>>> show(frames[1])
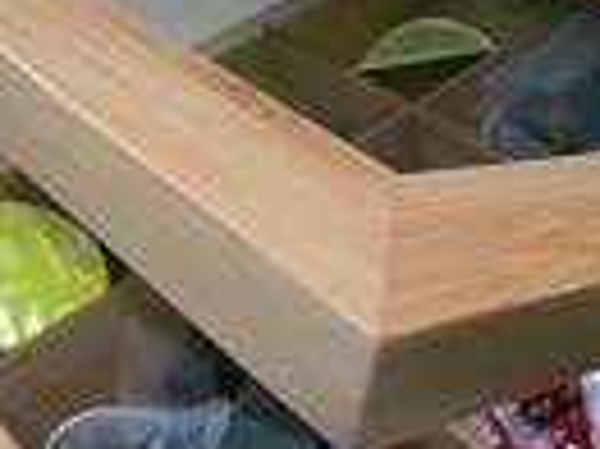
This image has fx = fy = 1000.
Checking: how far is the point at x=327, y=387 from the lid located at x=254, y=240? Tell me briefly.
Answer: About 1.3 centimetres apart.
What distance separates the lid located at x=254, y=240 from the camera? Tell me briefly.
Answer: Maybe 8.1 centimetres.
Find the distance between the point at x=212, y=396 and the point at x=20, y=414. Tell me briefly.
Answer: My estimate is 4.6 centimetres.
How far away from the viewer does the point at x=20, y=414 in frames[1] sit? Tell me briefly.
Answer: 24.6 centimetres.
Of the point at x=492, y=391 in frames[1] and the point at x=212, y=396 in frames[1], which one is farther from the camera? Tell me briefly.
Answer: It would be the point at x=212, y=396 in frames[1].
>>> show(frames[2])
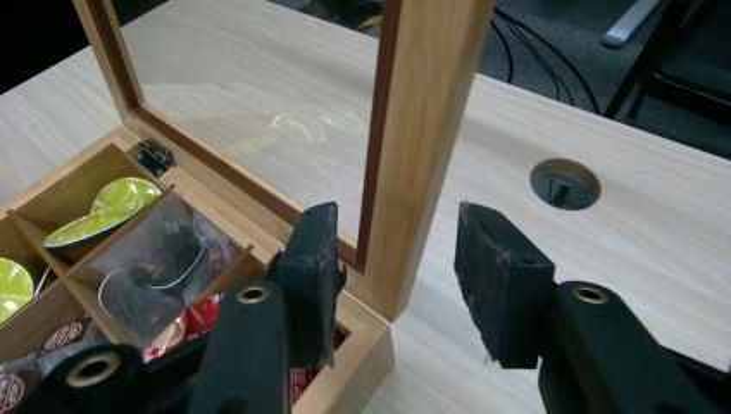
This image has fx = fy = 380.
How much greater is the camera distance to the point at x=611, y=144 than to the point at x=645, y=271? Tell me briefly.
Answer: That's about 6.2 centimetres.
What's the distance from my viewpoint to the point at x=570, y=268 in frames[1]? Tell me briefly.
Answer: About 8.6 centimetres from the camera.
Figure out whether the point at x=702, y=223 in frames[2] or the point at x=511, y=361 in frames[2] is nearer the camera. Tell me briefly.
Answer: Should be the point at x=511, y=361 in frames[2].
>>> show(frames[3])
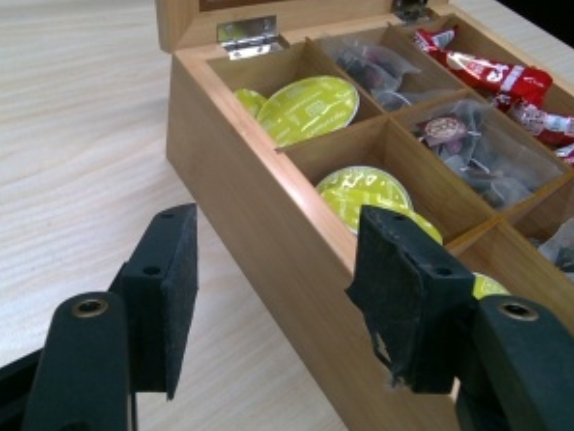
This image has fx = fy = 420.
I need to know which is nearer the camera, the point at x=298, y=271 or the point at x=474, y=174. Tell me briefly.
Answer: The point at x=298, y=271 sits closer.
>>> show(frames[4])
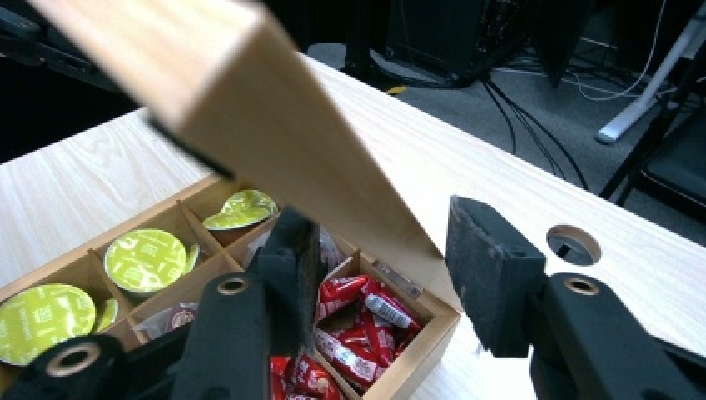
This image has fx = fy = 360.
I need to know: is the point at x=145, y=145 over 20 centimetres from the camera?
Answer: Yep.
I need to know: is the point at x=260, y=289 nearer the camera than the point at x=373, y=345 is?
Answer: Yep.
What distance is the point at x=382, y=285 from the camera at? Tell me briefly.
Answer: Depth: 24.5 centimetres.
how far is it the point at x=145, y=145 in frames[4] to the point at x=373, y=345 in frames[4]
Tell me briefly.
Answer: About 39.9 centimetres, straight-line.
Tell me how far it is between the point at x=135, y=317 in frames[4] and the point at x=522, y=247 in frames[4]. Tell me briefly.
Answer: I'd say 24.0 centimetres.
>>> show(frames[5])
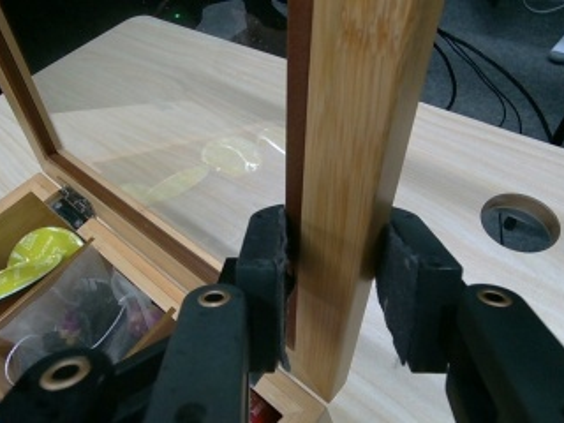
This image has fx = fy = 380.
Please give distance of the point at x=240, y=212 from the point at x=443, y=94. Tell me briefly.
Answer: My estimate is 120.3 centimetres.
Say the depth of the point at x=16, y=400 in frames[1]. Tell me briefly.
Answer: I'd say 24.4 centimetres.
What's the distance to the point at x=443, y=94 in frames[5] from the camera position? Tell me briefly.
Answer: I'd estimate 127.5 centimetres.
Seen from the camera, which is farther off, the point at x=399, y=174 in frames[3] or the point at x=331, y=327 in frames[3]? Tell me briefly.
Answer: Looks like the point at x=399, y=174 in frames[3].
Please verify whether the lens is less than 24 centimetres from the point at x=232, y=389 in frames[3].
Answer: Yep.
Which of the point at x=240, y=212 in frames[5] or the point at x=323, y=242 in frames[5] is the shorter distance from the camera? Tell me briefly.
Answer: The point at x=323, y=242 in frames[5] is the nearer one.
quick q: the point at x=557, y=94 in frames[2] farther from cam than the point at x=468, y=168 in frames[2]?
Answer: Yep.
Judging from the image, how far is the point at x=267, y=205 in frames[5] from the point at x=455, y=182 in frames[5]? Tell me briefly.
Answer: Straight line: 14.6 centimetres.
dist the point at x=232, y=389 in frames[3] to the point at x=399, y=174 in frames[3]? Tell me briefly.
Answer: I get 13.2 centimetres.
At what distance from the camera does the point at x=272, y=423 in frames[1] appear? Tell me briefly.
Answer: Depth: 8.1 centimetres.
